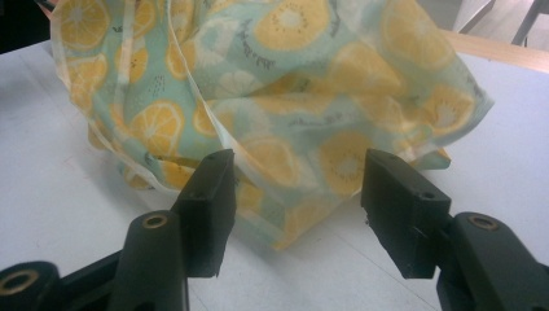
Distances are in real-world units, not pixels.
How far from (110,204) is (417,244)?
241mm

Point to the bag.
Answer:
(285, 97)

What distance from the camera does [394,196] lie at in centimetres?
8.0

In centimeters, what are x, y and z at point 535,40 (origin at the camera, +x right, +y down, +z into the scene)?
(131.6, -57.6, 141.2)

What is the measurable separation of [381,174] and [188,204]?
0.06m

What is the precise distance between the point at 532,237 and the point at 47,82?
0.55m

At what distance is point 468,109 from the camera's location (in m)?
0.17

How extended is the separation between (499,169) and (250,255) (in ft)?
0.68

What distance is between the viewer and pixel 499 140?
0.24 meters

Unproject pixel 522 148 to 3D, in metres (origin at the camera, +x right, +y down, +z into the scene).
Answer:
(0.209, -0.006, 0.235)

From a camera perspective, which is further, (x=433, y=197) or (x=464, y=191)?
(x=464, y=191)

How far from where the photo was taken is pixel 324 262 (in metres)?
0.19

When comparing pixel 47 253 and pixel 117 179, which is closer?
pixel 47 253

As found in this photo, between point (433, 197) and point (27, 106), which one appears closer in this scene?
point (433, 197)

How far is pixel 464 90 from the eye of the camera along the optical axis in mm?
176

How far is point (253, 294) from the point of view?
0.583ft

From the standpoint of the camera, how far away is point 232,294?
17.8 cm

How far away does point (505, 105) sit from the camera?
0.27 meters
